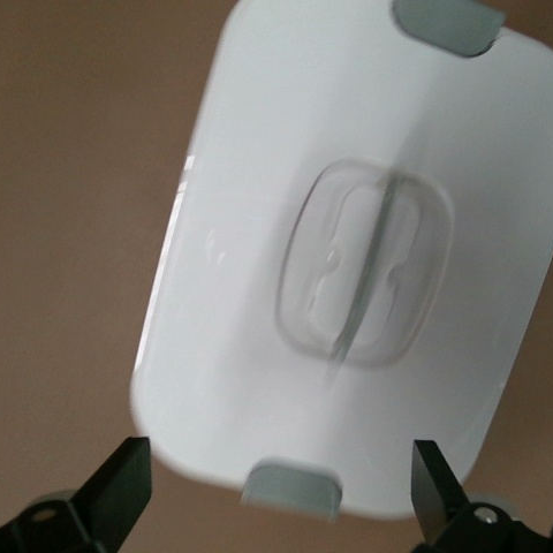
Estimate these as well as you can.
Left or right: which way must the jaws travel to line up with the lid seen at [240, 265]?
Answer:
left
Along the approach direction, how far is the grey clip past the fingertips? No need to be exact.
Answer:
roughly 12 centimetres
The lid — how far ahead of the fingertips along the approach axis? No need to be exact.
Answer:
roughly 11 centimetres
Compute the up-down displacement of the grey clip from the gripper's pointing axis in the tool frame. No need to be exact.
Answer:
down 9 centimetres
